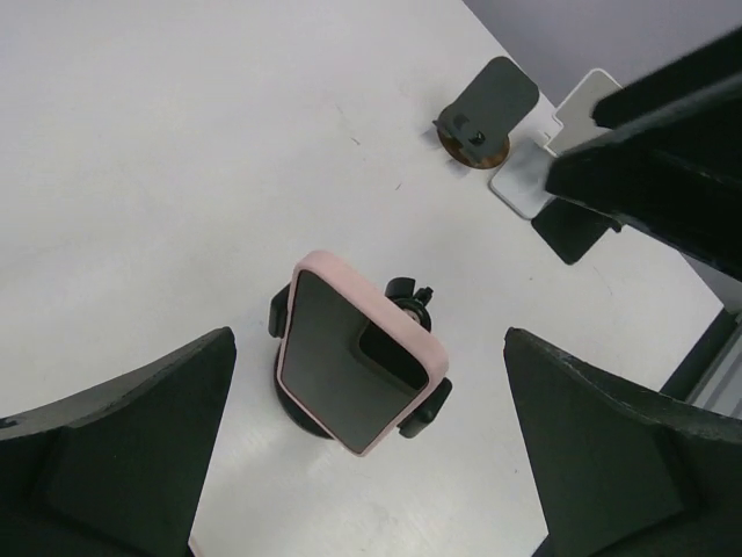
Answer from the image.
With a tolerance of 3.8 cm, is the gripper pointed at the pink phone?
Nope.
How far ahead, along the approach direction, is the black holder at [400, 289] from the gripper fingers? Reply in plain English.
Still 8.9 cm.
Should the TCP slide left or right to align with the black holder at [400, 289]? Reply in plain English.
For the black holder at [400, 289], it's right.
